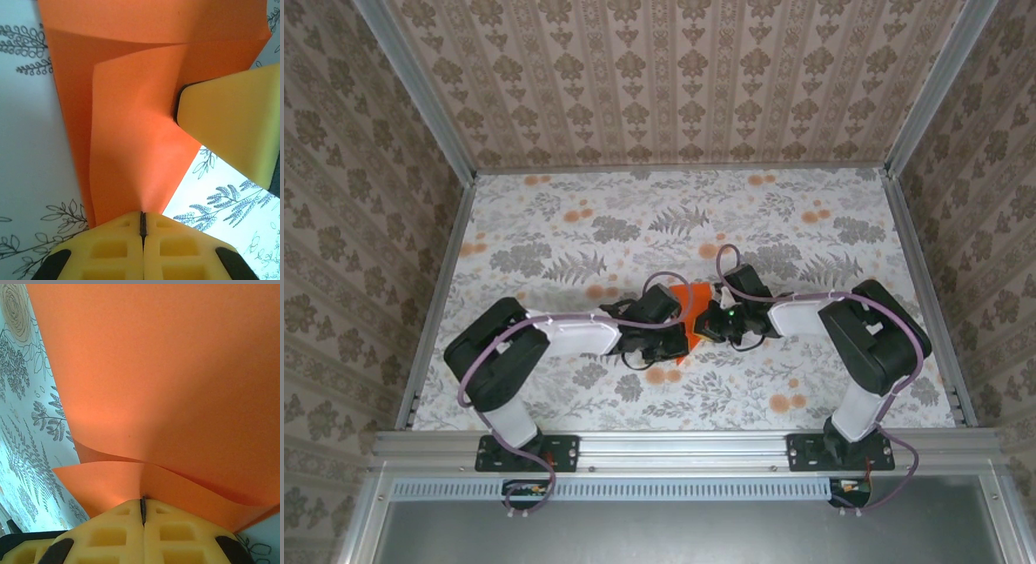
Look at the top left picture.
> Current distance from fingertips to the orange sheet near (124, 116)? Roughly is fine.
I'd put it at 5 cm.
